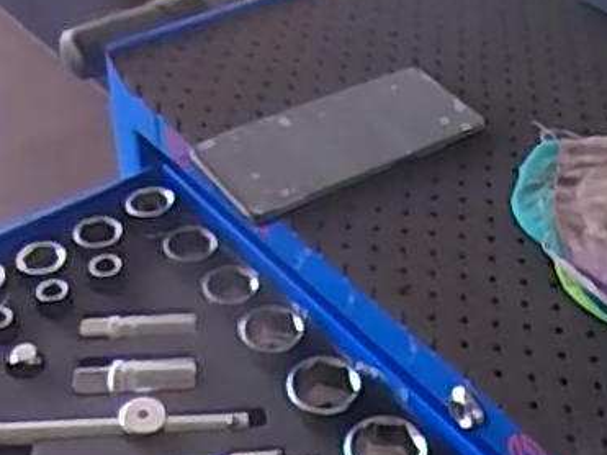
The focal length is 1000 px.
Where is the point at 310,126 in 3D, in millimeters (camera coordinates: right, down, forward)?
(4, -60, 595)

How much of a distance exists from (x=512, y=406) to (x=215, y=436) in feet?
0.547

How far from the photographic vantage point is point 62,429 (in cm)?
54.1

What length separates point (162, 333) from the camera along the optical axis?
0.594m

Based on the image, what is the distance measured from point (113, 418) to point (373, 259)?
161mm

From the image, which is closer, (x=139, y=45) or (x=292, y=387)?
(x=292, y=387)

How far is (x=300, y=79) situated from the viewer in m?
0.658

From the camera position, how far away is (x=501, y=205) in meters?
0.548

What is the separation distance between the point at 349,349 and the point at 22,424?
0.177m

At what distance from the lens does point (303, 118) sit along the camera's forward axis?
0.602 metres

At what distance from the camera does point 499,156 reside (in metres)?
0.583

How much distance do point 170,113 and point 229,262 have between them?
98mm

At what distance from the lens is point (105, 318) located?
0.601 m

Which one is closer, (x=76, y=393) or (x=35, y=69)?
(x=76, y=393)

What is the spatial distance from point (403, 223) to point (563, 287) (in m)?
0.094

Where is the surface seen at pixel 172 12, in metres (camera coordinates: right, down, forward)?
(-0.096, -0.158, 0.740)

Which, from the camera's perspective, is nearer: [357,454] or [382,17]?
[357,454]

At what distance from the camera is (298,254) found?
2.003 feet

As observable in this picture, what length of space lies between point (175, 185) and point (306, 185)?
0.428ft

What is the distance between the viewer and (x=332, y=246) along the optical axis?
1.730ft

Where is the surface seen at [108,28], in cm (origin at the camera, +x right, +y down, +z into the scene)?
(-14.0, -14.4, 73.1)

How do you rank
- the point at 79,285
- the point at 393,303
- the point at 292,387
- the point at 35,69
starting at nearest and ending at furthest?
the point at 393,303 → the point at 292,387 → the point at 79,285 → the point at 35,69

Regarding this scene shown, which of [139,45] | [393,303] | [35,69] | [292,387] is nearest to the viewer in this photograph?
[393,303]
